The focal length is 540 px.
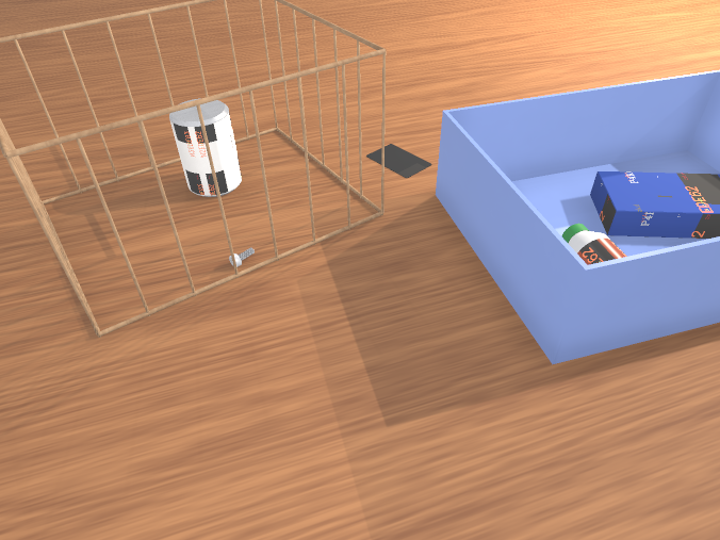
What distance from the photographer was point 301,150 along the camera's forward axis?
0.823 m

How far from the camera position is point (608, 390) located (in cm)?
48.8

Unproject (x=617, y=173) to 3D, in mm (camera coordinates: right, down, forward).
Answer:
(326, -123, 686)

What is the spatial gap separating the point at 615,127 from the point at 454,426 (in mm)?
499

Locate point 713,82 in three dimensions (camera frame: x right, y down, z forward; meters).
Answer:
(0.475, -0.252, 0.728)

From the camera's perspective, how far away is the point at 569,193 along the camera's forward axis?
71.9 centimetres

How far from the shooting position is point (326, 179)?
76.1cm

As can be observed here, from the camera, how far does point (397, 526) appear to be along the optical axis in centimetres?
40.1

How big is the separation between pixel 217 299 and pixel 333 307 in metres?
0.127

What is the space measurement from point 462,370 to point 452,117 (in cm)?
30.0

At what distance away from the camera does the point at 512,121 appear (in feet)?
2.232

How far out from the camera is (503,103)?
2.163 feet

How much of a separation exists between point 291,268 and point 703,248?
40.5 centimetres

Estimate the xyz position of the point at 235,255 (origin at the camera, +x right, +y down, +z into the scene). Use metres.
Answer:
(-0.142, -0.017, 0.617)

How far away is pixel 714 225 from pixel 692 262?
211 millimetres

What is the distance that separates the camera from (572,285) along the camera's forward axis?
454 millimetres

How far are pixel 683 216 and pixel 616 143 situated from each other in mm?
171

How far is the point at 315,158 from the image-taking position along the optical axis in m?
0.795
